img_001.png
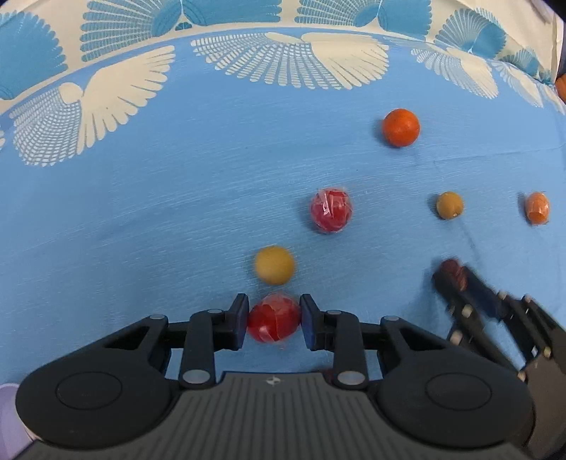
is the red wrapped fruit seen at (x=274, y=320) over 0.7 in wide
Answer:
Yep
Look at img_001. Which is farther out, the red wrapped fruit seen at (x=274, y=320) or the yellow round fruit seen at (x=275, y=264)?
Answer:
The yellow round fruit
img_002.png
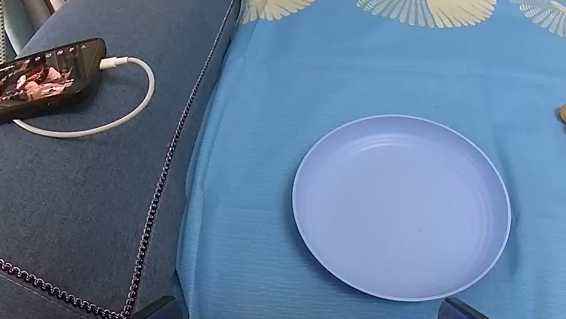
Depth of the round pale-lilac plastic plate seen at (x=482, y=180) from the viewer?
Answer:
13.7 in
